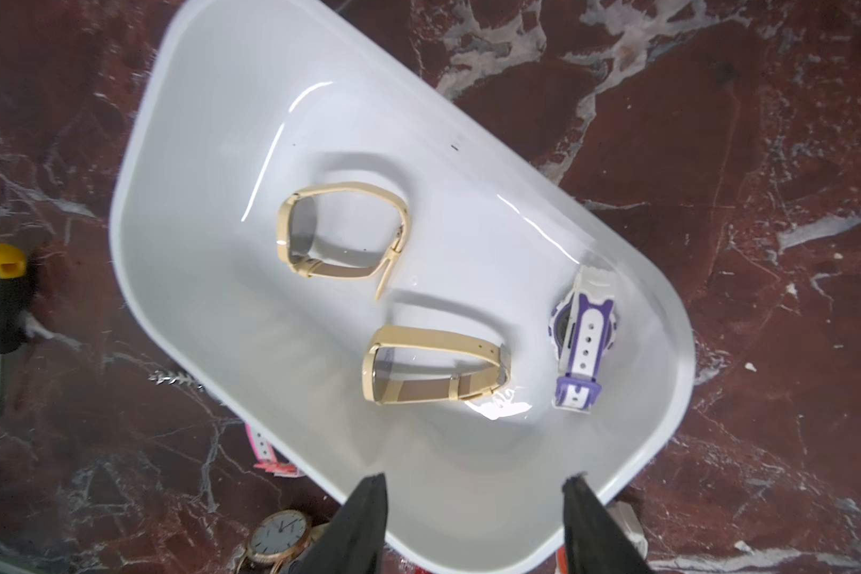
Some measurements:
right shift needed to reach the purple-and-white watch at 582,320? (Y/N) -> Y.
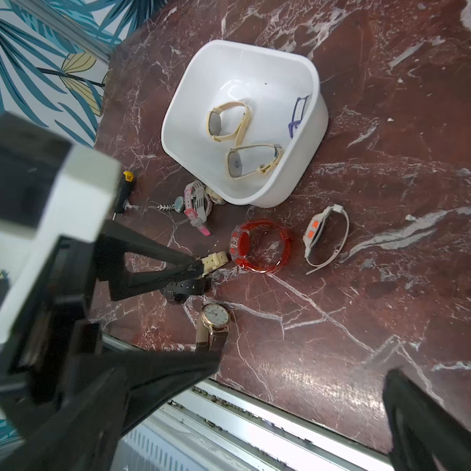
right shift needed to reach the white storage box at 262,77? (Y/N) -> Y.
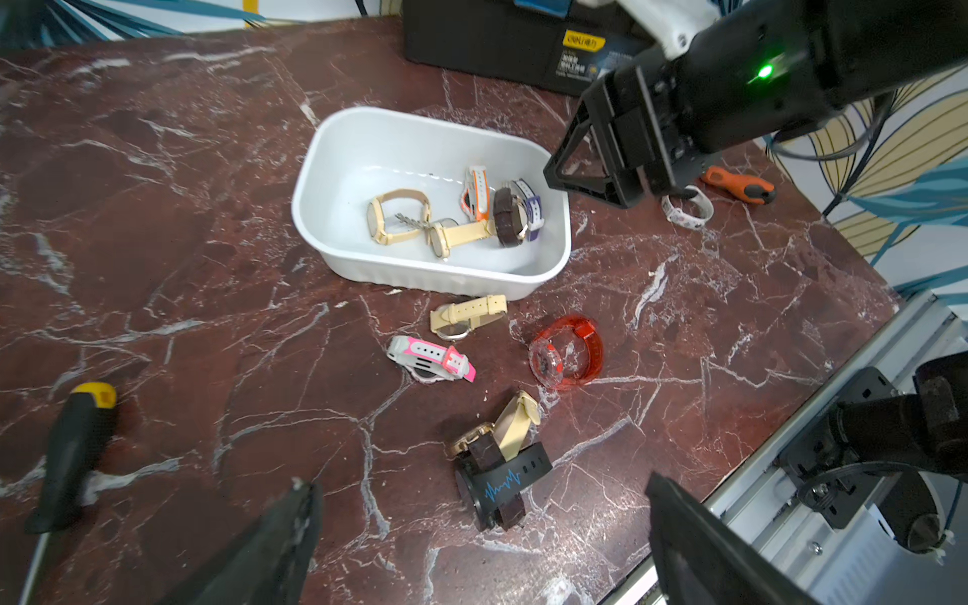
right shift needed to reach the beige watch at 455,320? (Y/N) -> N.
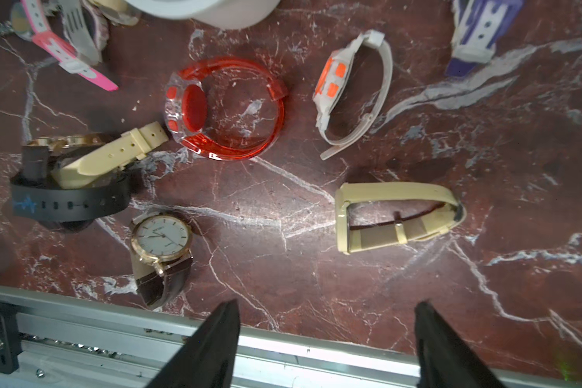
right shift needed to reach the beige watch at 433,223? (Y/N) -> Y.
